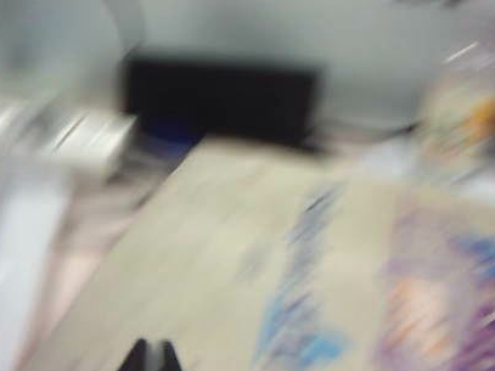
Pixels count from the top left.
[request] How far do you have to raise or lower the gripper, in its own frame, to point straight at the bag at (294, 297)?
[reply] down by 18.5 cm
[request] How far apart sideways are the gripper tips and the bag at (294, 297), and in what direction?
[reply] right by 6.3 cm
